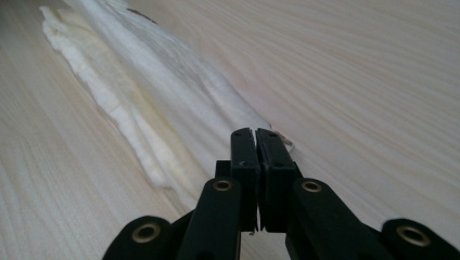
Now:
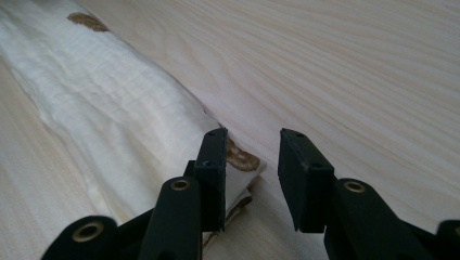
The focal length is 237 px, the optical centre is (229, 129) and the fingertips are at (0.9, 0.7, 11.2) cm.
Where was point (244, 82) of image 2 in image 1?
[271, 82]
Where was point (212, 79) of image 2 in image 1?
[242, 78]
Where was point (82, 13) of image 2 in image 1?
[135, 10]
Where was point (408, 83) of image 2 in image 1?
[412, 90]
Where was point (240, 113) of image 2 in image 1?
[267, 107]
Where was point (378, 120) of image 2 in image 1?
[385, 119]
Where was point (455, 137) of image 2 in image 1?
[452, 135]
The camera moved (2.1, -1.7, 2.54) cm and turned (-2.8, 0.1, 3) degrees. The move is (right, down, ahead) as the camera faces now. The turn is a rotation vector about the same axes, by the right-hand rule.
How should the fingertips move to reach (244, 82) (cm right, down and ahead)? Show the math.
Same point in image 1: (271, 82)
Lens distortion: small
With the camera's turn undone = (271, 82) rotated by (2.8, -0.1, -3) degrees = (268, 68)
Disparity in x = 268 - 244 = 24 px
Pixels from centre = 268 - 229 = 39 px
Depth = (focal length * move right - pixels from centre * move ahead) / disparity = (237 * 2.1 - 39 * 2.54) / 24 = (497.7 - 99.06) / 24 = 398.64 / 24 = 16.6 cm
Right of the camera = (x - centre x) * depth / focal length = (244 - 229) * 16.6 / 237 = 1.1 cm
Down from the camera = (y - centre y) * depth / focal length = (82 - 129) * 16.6 / 237 = -3.3 cm
From the fingertips = (right, down, depth) - fingertips = (1.1, -3.3, 16.6) - (0.9, 0.7, 11.2) = (0.2, -4.0, 5.4) cm
Would the fingertips close on that exact spot? no
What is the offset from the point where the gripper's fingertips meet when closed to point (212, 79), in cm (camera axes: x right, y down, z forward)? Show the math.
Same point in image 1: (242, 78)
Lens distortion: small
With the camera's turn undone = (242, 78) rotated by (2.8, -0.1, -3) degrees = (239, 65)
Disparity in x = 239 - 212 = 27 px
Pixels from centre = 239 - 229 = 10 px
Depth = (focal length * move right - pixels from centre * move ahead) / disparity = (237 * 2.1 - 10 * 2.54) / 27 = (497.7 - 25.4) / 27 = 472.3 / 27 = 17.5 cm
Right of the camera = (x - centre x) * depth / focal length = (212 - 229) * 17.5 / 237 = -1.3 cm
Down from the camera = (y - centre y) * depth / focal length = (79 - 129) * 17.5 / 237 = -3.7 cm
From the fingertips = (right, down, depth) - fingertips = (-1.3, -3.7, 17.5) - (0.9, 0.7, 11.2) = (-2.2, -4.4, 6.3) cm
Would the fingertips close on that exact spot? no
